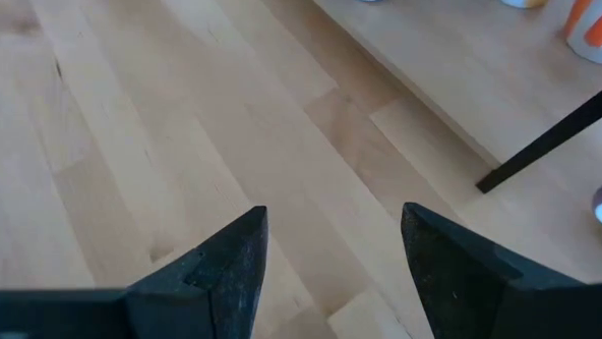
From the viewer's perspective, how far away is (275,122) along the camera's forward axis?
0.327m

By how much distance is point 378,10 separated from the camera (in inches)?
12.76

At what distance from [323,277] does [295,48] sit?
24.3 cm

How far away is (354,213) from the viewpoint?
28.8 cm

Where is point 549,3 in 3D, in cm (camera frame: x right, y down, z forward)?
(24.4, -16.3, 31.8)

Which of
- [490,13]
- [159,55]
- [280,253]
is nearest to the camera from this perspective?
[280,253]

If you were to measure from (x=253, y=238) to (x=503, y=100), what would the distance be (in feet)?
0.914

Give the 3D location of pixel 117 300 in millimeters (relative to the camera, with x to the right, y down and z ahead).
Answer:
(-19, 14, 34)

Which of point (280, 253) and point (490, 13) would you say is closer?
point (280, 253)

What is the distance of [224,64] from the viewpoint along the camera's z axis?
360 millimetres

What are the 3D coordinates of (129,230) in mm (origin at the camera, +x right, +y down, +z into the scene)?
(-149, 53, 288)

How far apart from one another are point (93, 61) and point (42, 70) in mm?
56

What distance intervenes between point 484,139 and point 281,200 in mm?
176

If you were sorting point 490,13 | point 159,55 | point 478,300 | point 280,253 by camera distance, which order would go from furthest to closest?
1. point 159,55
2. point 490,13
3. point 280,253
4. point 478,300

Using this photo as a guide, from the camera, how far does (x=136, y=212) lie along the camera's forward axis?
11.59 inches

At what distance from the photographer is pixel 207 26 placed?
38.3 cm

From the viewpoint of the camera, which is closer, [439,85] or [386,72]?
[439,85]

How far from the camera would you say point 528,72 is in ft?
0.940

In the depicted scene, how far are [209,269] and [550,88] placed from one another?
330 millimetres

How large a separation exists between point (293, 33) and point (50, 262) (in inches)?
12.78

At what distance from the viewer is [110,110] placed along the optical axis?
1.115 ft

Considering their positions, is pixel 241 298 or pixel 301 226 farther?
pixel 301 226

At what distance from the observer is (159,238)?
0.932 feet
